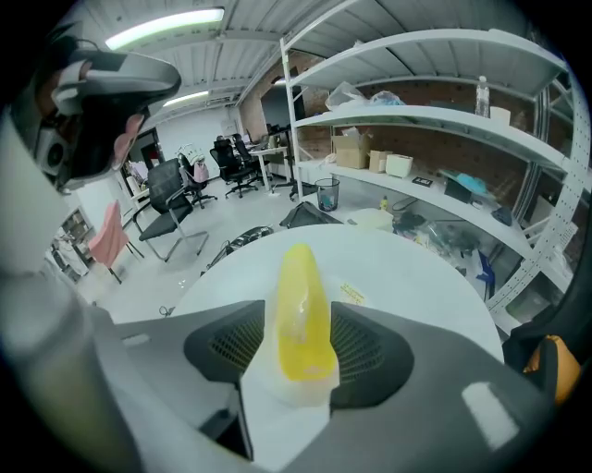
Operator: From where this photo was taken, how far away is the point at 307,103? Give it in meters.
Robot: 1.556
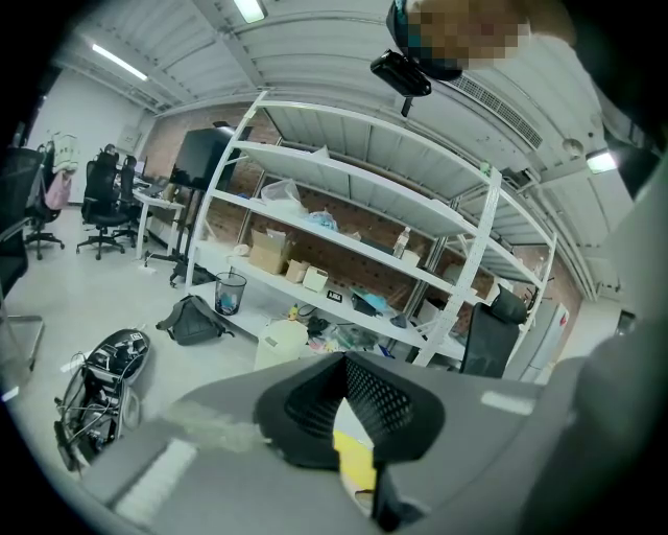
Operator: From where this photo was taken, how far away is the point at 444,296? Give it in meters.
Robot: 1.442
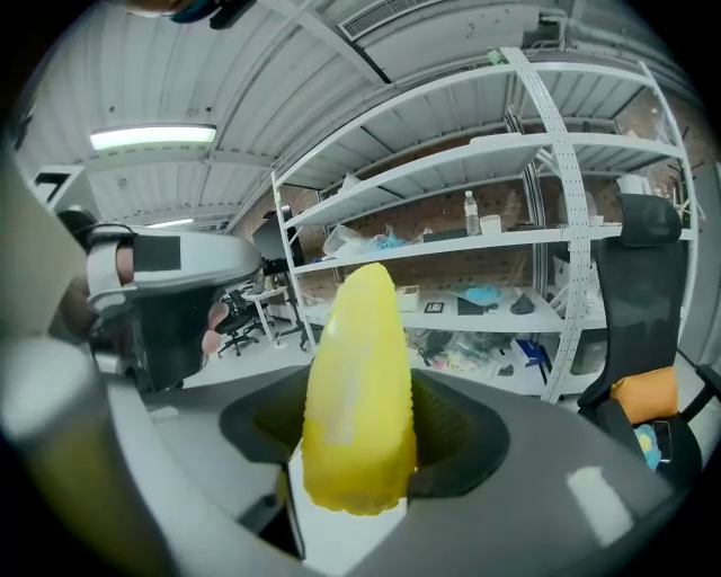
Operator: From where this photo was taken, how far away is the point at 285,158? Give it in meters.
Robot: 1.760
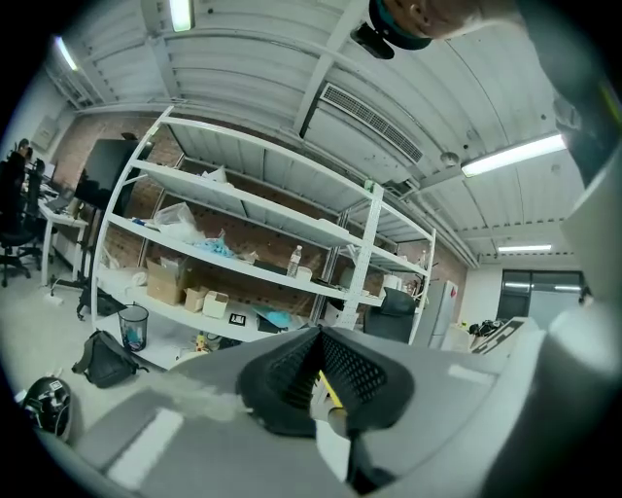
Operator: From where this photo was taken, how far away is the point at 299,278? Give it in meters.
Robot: 0.922
